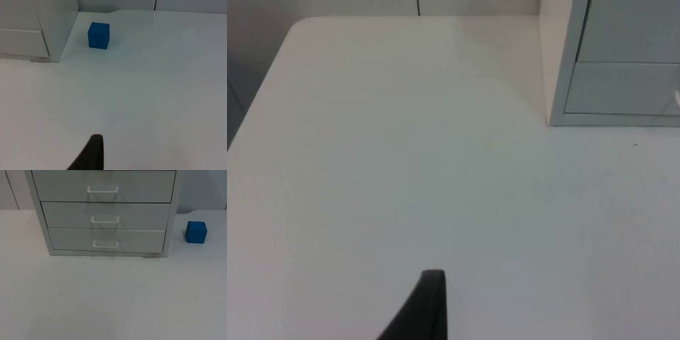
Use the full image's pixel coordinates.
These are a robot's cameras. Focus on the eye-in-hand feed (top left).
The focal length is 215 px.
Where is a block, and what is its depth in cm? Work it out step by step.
Location: (98, 35)
Edge pixels: (97, 48), (99, 22)
Apparent size = √((99 - 97)² + (48 - 22)²) = 26 px
Real size ≈ 6.8 cm
Distance = focal length × real size / apparent size = 215 × 6.8 / 26 = 56.2 cm
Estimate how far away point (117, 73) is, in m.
0.54
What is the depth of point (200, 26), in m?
0.67
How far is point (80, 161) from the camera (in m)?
0.09
